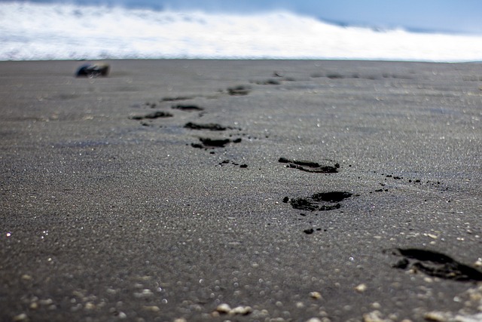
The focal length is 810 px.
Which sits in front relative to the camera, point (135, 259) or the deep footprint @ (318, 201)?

Point (135, 259).

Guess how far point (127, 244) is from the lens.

1.74 metres.

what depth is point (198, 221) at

1.87 metres.

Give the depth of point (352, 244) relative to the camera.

1.74 metres.

